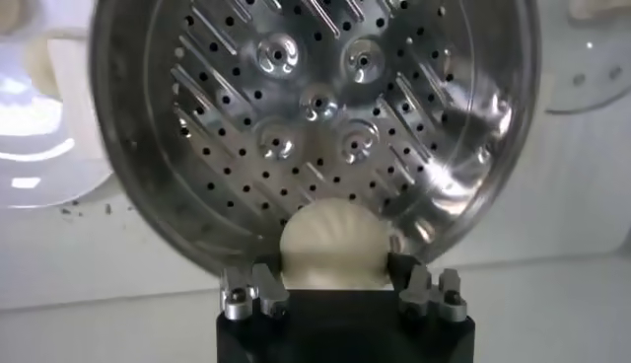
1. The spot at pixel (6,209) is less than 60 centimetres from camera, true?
yes
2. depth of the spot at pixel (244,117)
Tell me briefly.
Approximately 27.2 centimetres.
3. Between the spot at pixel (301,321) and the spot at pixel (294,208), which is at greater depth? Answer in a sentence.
The spot at pixel (294,208) is the more distant one.
